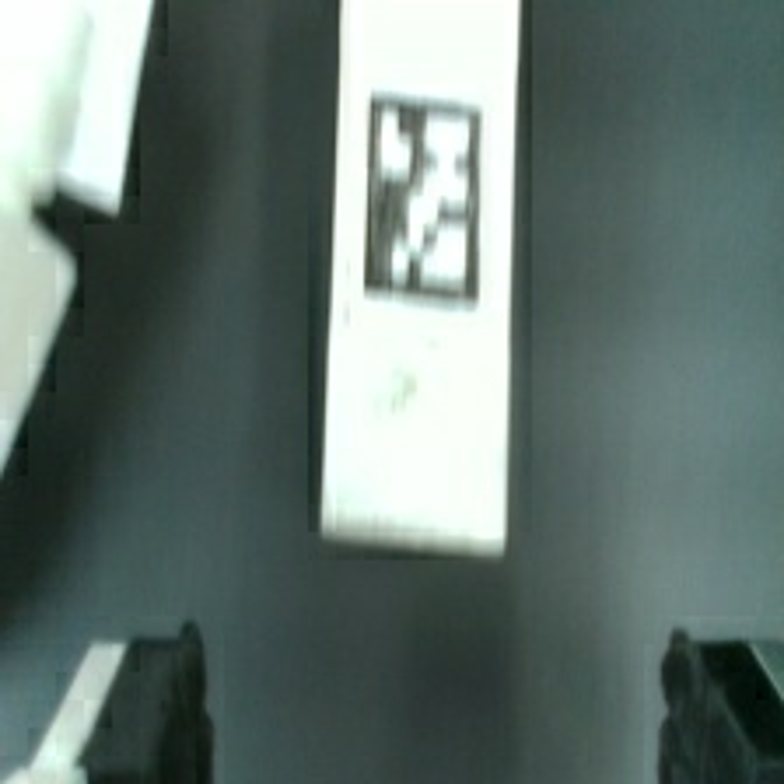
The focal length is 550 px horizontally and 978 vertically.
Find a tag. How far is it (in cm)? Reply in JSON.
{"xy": [418, 376], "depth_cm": 9.7}
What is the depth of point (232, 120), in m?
0.123
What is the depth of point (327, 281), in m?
0.122
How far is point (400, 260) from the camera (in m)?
0.099
